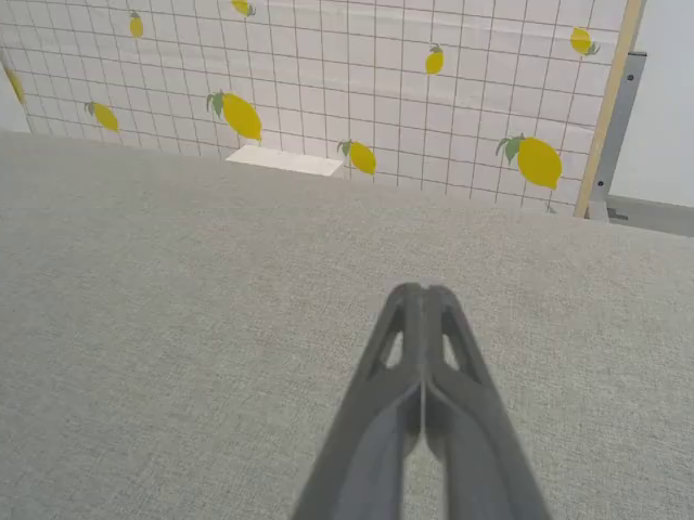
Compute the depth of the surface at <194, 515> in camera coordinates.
241mm
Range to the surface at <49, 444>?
272mm
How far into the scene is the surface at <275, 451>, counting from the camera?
262mm
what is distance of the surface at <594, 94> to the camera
828mm
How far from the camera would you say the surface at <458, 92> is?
906mm
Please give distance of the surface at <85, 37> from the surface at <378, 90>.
621mm
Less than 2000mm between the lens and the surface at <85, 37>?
yes
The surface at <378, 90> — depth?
956mm
